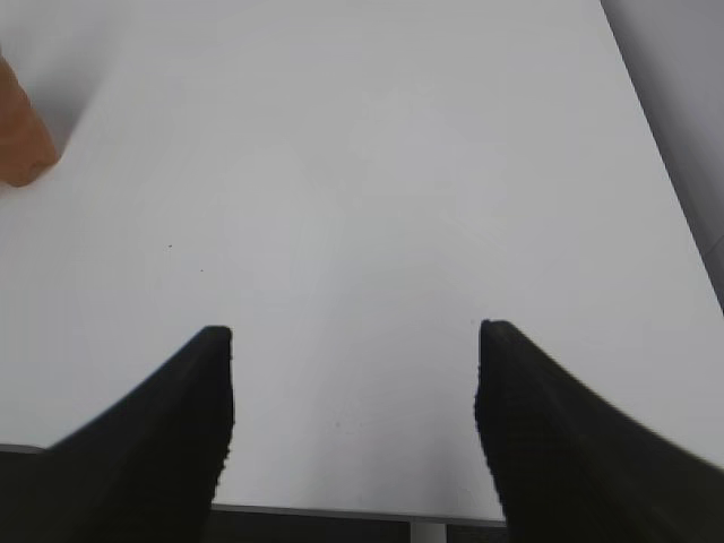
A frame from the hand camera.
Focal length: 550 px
how far the bottle seen at (x=20, y=129) from the surface at (x=289, y=480)
No need to be exact. 12 inches
What distance is the bottle seen at (x=20, y=129) from the camera at? No need to be exact. 15 inches
Does the surface at (x=145, y=82) appear closer to the camera than the surface at (x=536, y=442) in this picture? no
Please tell me the depth of the surface at (x=491, y=355) as seen from the camera. No need to be exact. 4 inches
Tell me how far into the scene the surface at (x=140, y=308) sits, measured from the camera. No need to be exact. 14 inches
By what amount is the surface at (x=33, y=33) deeper than the surface at (x=289, y=480)? No need to be exact. 9 inches
